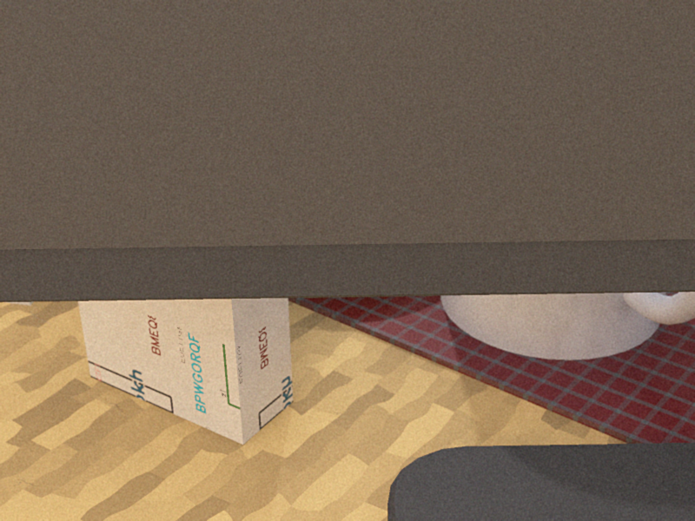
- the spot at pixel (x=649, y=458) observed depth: 30.5 cm
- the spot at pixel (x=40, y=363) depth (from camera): 37.3 cm
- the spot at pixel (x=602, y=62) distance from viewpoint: 16.2 cm
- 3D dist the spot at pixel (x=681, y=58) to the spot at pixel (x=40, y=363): 28.2 cm
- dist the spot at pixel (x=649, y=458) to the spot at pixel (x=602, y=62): 17.8 cm
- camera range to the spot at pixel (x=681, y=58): 16.2 cm
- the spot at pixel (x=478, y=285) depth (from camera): 18.3 cm
